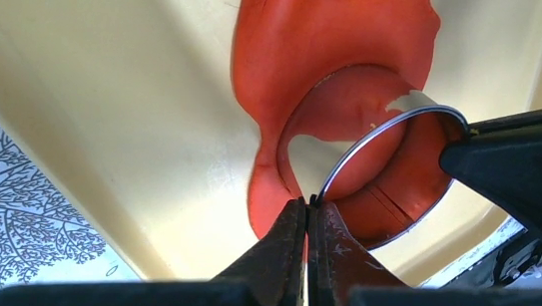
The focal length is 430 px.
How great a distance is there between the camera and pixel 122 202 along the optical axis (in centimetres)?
14.7

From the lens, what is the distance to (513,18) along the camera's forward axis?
18.2 cm

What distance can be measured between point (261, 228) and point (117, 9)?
4.16 inches

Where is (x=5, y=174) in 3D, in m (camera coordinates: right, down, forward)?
(-0.072, 0.006, 0.125)

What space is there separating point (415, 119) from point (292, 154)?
5.4 centimetres

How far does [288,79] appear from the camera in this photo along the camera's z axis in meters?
0.14

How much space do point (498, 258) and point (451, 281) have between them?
6.2 centimetres

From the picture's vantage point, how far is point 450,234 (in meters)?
0.30

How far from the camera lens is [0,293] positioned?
36mm

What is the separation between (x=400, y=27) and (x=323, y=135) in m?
0.05

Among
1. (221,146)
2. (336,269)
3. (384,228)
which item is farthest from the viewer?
(384,228)

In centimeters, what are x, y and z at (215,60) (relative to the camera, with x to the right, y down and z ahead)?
(-1.6, -2.8, 13.0)

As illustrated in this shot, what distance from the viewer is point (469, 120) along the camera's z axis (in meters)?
0.21

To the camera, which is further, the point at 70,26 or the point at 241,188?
the point at 241,188

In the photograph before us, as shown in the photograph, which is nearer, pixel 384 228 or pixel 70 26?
pixel 70 26

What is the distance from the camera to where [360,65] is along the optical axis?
0.15 meters

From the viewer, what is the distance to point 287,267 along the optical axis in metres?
0.09

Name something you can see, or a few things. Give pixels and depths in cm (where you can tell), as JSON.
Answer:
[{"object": "dough", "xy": [332, 12], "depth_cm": 13.8}, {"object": "ring", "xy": [362, 148]}]
